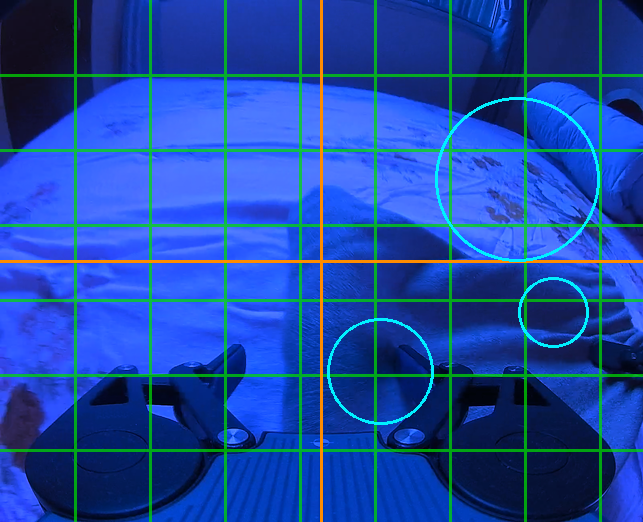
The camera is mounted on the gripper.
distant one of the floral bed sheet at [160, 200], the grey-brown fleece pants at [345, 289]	The floral bed sheet
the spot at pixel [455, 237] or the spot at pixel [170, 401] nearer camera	The spot at pixel [170, 401]
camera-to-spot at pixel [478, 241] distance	10.8 in
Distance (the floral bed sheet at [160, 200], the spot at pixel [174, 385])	9.4 in
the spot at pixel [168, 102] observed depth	21.0 in
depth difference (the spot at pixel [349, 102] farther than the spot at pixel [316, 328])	19.3 in
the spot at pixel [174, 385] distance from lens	3.2 in
